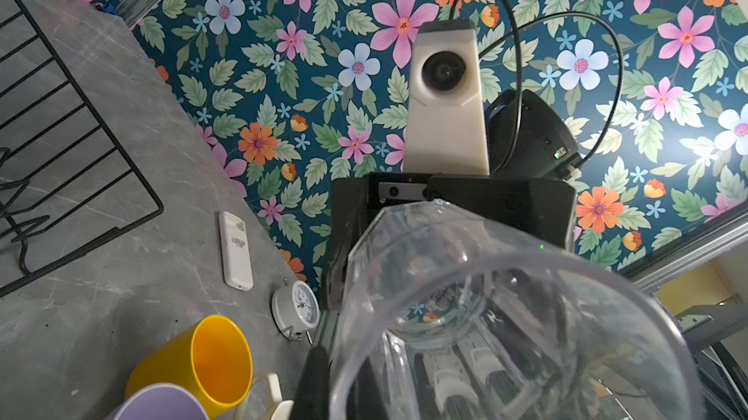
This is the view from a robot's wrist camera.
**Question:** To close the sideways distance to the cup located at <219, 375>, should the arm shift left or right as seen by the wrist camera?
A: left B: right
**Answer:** A

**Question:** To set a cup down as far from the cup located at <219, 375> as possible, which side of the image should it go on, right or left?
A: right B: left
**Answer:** A

